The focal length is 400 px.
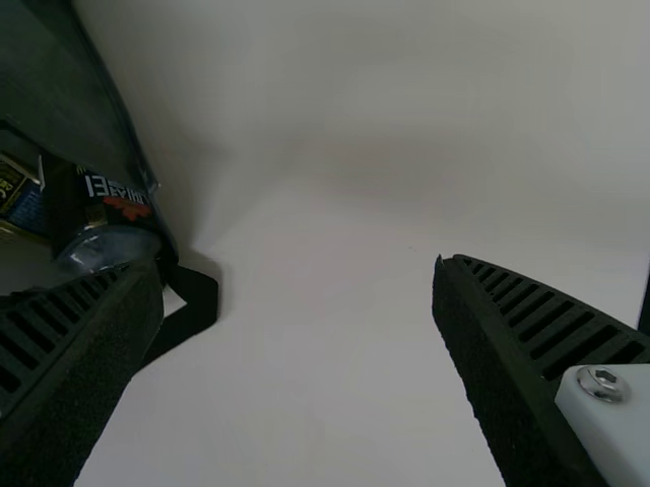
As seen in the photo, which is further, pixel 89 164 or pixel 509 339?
pixel 89 164

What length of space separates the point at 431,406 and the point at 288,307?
0.12 m

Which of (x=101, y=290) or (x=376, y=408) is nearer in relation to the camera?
(x=101, y=290)

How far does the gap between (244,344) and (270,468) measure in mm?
84

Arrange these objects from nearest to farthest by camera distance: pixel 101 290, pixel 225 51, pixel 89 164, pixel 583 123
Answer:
pixel 101 290 → pixel 89 164 → pixel 583 123 → pixel 225 51

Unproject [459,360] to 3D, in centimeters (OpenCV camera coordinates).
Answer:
(3.2, 2.8, 9.6)

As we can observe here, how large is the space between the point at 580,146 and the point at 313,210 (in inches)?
7.35

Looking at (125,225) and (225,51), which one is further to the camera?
(225,51)

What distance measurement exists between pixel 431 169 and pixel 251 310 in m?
0.17

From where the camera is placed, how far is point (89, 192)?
0.940ft

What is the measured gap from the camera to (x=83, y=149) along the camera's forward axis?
0.23 meters

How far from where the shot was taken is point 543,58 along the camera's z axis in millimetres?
282

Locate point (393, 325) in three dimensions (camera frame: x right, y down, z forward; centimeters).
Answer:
(4.5, 5.5, 26.6)

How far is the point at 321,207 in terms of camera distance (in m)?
0.30

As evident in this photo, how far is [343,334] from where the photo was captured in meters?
0.27

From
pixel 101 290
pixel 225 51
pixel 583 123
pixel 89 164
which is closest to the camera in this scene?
pixel 101 290

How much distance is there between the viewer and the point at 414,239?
27.6 cm

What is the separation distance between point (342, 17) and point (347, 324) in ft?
0.84

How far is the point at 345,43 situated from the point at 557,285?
247 mm

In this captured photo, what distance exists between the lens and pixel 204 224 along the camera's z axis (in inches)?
12.83

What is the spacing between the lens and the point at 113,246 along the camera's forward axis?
28.3 centimetres

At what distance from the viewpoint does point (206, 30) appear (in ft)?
1.24

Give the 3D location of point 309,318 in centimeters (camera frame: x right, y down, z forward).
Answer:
(-1.2, 5.3, 28.3)
